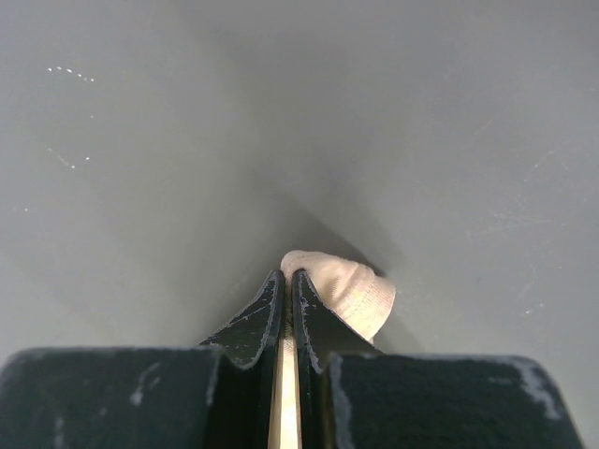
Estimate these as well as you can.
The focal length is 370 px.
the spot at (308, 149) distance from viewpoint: 17.6 cm
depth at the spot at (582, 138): 14.9 cm
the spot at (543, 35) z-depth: 14.2 cm
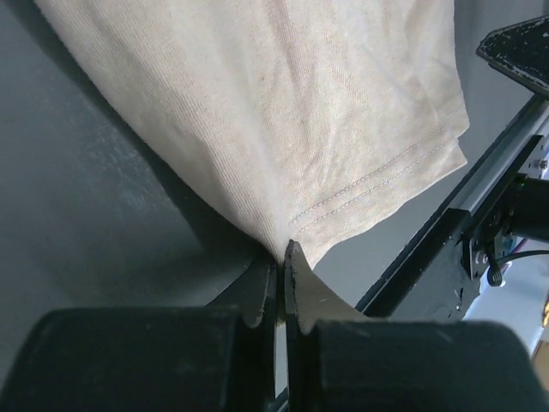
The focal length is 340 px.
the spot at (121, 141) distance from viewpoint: 10.1 cm
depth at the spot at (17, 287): 9.2 cm
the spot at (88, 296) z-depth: 10.5 cm
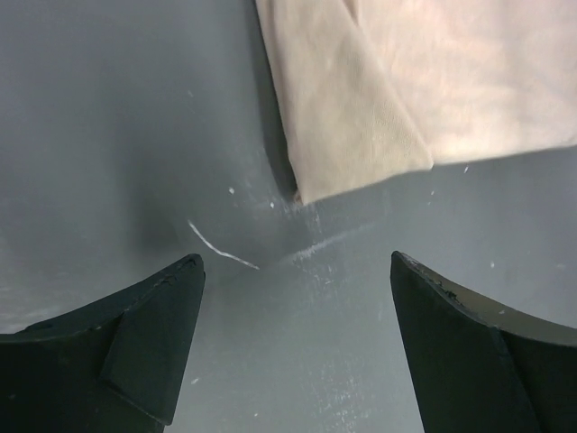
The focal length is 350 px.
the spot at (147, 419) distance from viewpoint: 9.6 cm
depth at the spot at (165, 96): 14.8 cm
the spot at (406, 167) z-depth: 16.5 cm
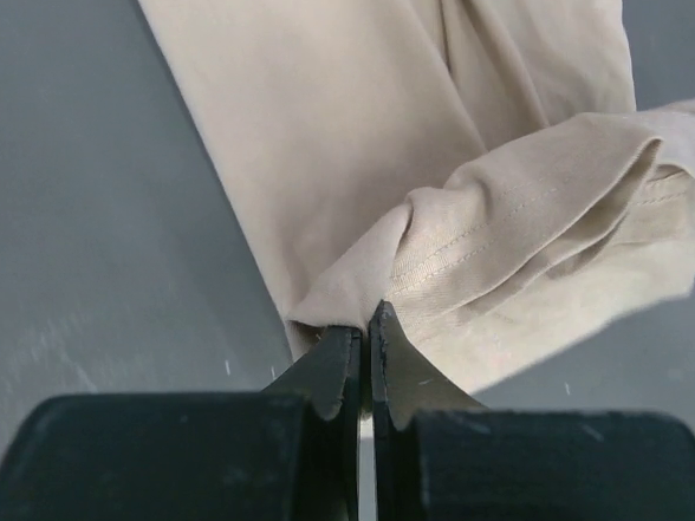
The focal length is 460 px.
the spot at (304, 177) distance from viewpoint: 20.2 cm
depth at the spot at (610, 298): 18.0 cm
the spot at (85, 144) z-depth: 19.1 cm
